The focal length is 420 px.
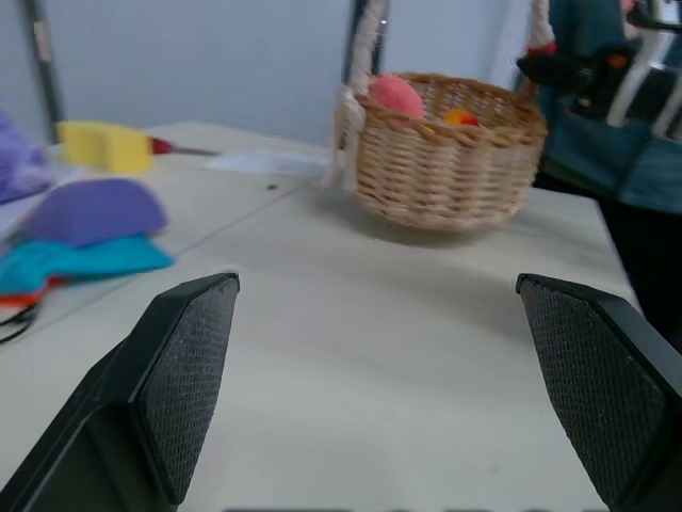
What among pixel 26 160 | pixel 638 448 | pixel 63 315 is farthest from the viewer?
pixel 26 160

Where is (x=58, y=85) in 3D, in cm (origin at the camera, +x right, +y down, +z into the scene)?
(-54.6, -33.1, 80.7)

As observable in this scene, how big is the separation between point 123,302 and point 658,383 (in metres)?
0.31

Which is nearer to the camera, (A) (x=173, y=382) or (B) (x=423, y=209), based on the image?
(A) (x=173, y=382)

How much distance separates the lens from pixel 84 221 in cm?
32.1

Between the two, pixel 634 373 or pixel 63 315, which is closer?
pixel 634 373

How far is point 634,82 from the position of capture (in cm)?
34.9

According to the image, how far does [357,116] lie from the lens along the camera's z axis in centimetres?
37.7

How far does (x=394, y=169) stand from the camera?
37.2 centimetres

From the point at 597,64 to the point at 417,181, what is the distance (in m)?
0.19

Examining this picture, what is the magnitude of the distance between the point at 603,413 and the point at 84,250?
0.34 metres

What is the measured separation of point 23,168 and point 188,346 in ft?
1.22

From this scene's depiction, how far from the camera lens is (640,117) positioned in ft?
1.18

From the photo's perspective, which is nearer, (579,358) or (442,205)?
(579,358)

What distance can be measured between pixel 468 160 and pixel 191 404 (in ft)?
1.07

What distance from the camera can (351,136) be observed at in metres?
0.40

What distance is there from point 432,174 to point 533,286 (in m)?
0.28

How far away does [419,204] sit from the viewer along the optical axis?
37.8 cm

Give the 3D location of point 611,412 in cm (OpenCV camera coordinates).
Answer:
(4.5, 2.6, 6.9)

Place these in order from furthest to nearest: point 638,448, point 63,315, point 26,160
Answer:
point 26,160 > point 63,315 > point 638,448

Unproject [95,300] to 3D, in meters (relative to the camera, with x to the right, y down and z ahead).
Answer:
(-0.172, 0.031, 0.293)

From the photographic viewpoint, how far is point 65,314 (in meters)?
0.28

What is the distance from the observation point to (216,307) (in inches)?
3.44
